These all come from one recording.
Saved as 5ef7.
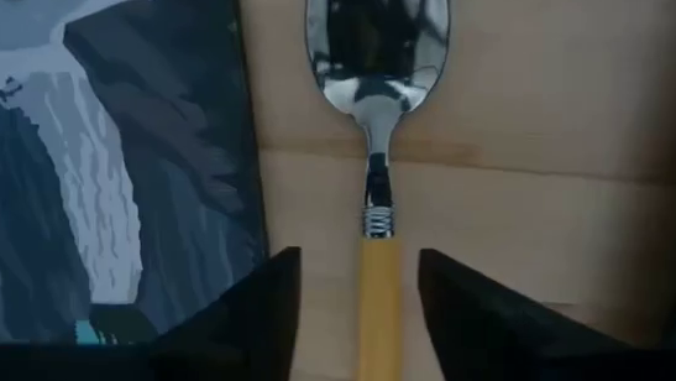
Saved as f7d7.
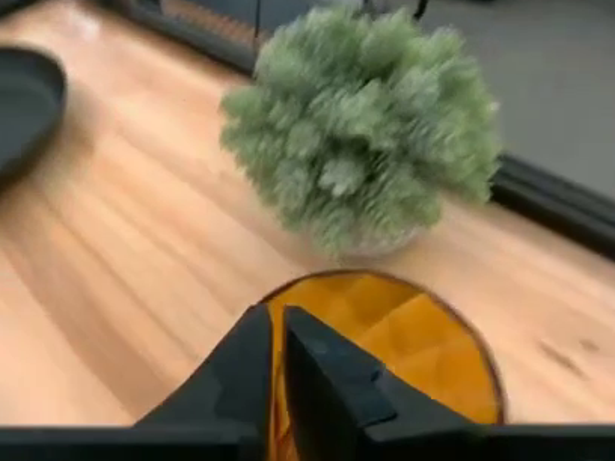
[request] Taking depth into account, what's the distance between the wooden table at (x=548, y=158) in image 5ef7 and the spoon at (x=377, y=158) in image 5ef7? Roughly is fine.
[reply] The distance is about 0.06 m.
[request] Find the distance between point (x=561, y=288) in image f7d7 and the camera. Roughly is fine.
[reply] The camera is 0.33 m from point (x=561, y=288) in image f7d7.
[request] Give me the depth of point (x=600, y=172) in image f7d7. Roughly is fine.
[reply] The camera is 1.74 m from point (x=600, y=172) in image f7d7.
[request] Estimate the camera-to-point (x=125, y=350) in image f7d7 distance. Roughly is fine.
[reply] Depth: 0.29 m.
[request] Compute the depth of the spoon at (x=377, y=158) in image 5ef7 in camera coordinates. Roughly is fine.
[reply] Roughly 0.13 m from the viewpoint.
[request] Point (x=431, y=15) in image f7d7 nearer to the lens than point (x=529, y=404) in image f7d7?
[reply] no
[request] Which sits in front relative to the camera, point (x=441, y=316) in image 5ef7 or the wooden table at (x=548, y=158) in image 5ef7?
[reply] Point (x=441, y=316) in image 5ef7 is closer.
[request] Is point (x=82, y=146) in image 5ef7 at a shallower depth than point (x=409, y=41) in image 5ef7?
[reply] no
